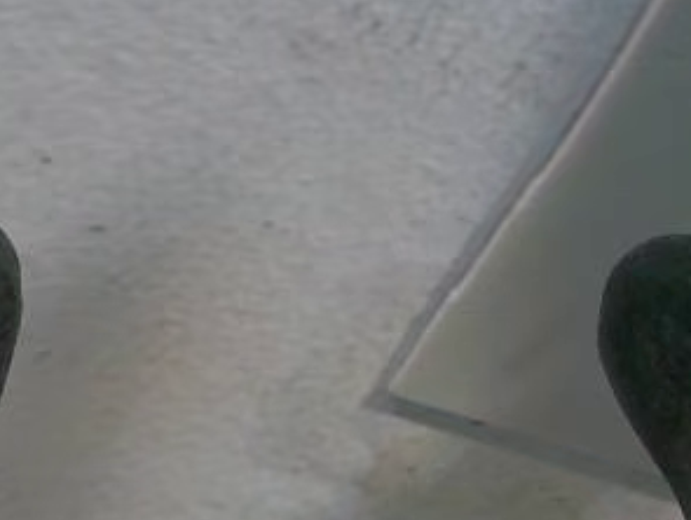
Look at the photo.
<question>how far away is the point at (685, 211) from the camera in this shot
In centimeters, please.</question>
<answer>21.2 centimeters</answer>
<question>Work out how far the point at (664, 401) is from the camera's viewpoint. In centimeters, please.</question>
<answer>9.5 centimeters</answer>
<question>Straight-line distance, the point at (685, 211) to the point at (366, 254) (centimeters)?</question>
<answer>7.1 centimeters</answer>
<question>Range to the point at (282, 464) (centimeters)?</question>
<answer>22.4 centimeters</answer>
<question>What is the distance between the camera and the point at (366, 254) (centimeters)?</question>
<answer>19.8 centimeters</answer>
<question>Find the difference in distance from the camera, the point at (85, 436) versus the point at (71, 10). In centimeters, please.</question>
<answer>4.9 centimeters</answer>
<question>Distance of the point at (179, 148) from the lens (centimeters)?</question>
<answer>17.4 centimeters</answer>
